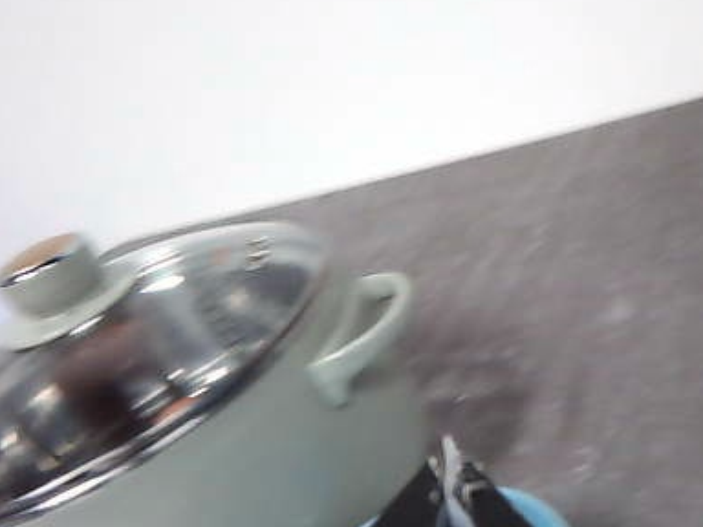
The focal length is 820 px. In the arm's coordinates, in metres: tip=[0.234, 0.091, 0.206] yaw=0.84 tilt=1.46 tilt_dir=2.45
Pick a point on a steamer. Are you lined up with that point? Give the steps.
Steamer: at (200, 454)
Going straight down, the gripper lands: below the image
Offset right in the image ≈ -0.127 m
Offset up in the image ≈ 0.152 m
Image right, in the arm's axes = (cos(yaw), sin(yaw)) = (cos(0.84), sin(0.84)) = (0.667, 0.745)
Image up, in the arm's axes = (-sin(yaw), cos(yaw)) = (-0.745, 0.667)
Move = offset right * image right + offset up * image up = -0.127 * (0.667, 0.745) + 0.152 * (-0.745, 0.667) = (-0.198, 0.007) m
Target = tip + move = (0.234, 0.091) + (-0.198, 0.007) = (0.036, 0.098) m
Distance to move = sqrt((-0.198)^2 + 0.007^2) = 0.198 m
Lined up (within 0.02 m)? 0.198 >= 0.02, so no
